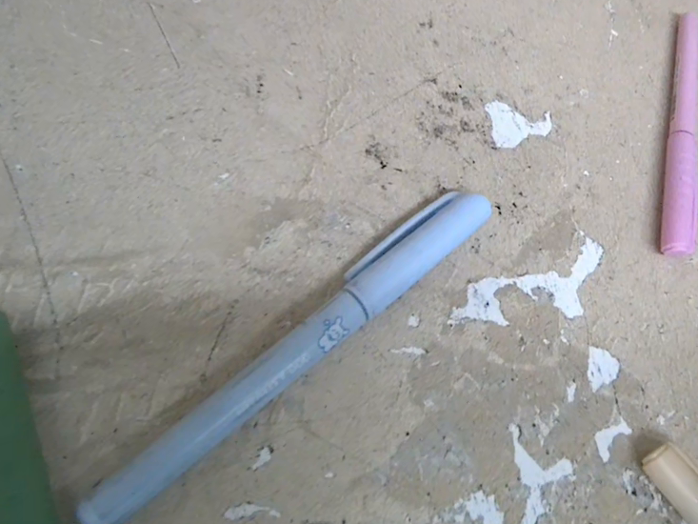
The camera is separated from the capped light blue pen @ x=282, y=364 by 19.8 centimetres.
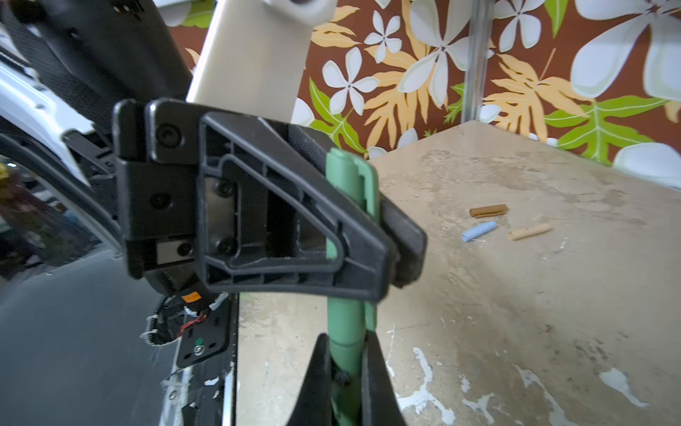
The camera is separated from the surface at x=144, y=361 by 35.3 centimetres.
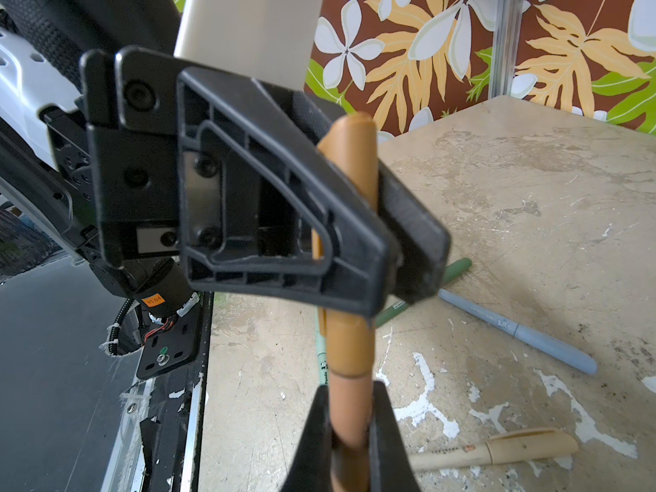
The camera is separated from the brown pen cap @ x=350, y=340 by 6.7 centimetres.
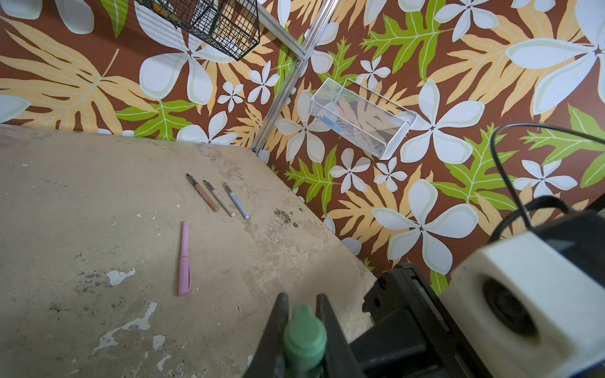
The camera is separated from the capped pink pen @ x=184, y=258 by 33.9 centimetres.
